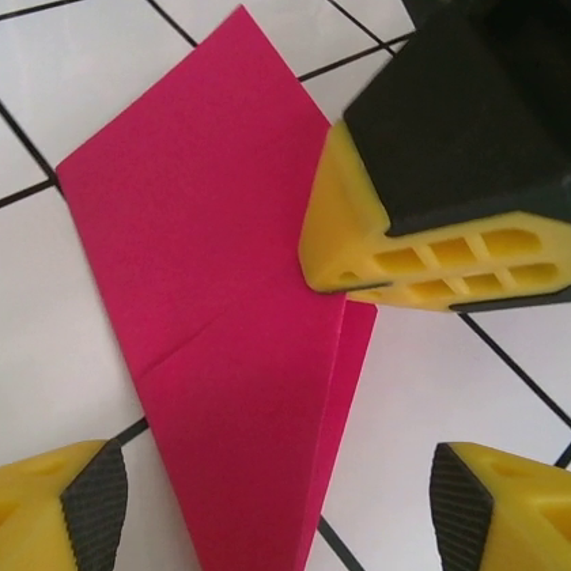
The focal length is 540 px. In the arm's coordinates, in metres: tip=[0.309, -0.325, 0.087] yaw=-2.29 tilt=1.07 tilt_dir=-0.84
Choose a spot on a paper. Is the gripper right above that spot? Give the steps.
Paper: pixel (219, 310)
Spot straight below the gripper: (226, 523)
Offset right in the image ≈ -0.007 m
Offset up in the image ≈ 0.056 m
Image right, in the arm's axes = (cos(yaw), sin(yaw)) = (cos(-2.29), sin(-2.29)) = (-0.659, -0.752)
Image up, in the arm's axes = (-sin(yaw), cos(yaw)) = (0.752, -0.659)
Move = offset right × image right + offset up × image up = -0.007 × (-0.659, -0.752) + 0.056 × (0.752, -0.659) = (0.047, -0.032) m
Goal = tip + move = (0.309, -0.325) + (0.047, -0.032) = (0.356, -0.357) m
Distance to move = √(0.047² + (-0.032)²) = 0.057 m
Lined up (within 0.02 m)? 0.057 ≥ 0.02, so no
